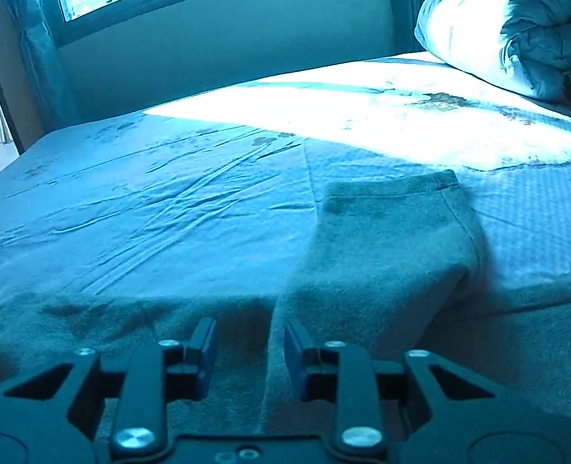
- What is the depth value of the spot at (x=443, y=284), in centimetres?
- 20.0 cm
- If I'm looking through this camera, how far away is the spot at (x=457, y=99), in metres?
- 0.637 m
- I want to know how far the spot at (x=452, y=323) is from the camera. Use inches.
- 9.1 in
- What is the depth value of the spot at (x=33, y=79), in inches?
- 53.9 in
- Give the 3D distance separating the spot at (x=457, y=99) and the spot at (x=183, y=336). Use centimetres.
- 63.5 cm
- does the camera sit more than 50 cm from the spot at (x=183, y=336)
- no
